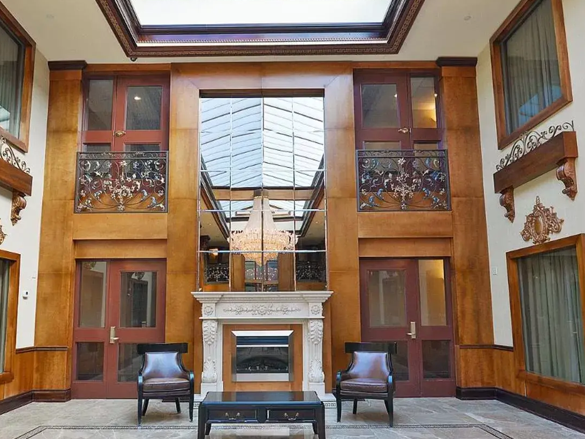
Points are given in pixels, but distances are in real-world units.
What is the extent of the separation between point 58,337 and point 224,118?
4097mm

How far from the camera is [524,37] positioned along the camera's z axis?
6798 mm

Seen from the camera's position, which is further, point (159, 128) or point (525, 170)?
point (159, 128)

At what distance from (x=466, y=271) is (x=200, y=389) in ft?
13.9

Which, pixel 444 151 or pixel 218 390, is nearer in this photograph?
pixel 218 390

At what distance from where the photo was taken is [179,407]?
5829 mm

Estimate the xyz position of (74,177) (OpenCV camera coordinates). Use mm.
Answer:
(-3307, -623, 7278)

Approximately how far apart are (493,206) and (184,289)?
4661 mm

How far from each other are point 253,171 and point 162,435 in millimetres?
4105

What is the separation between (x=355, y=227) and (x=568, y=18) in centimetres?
356

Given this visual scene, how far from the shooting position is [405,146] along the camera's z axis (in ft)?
25.8

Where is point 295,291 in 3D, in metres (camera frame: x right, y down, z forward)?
(0.02, 1.05, 7.06)

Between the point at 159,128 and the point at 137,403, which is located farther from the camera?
the point at 159,128

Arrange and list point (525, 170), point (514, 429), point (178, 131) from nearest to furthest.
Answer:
point (514, 429) < point (525, 170) < point (178, 131)

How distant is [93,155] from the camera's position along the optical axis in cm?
738

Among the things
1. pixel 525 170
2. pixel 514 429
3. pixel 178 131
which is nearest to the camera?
pixel 514 429

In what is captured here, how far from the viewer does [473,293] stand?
7.35 m

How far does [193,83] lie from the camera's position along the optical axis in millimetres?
7681

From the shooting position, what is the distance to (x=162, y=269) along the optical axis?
7263mm

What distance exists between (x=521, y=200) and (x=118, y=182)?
5702 mm

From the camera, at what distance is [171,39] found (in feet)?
24.0

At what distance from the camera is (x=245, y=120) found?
25.4 feet

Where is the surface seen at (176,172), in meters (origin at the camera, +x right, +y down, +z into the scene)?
(-1.77, -0.70, 7.37)
